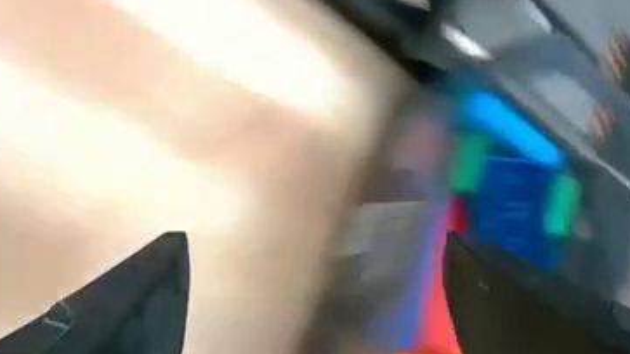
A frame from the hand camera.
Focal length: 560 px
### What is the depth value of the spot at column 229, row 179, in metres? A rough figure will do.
0.24 m

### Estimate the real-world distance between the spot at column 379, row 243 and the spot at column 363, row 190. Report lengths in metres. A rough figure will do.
0.04 m

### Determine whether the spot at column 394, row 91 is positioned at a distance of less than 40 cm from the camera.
yes

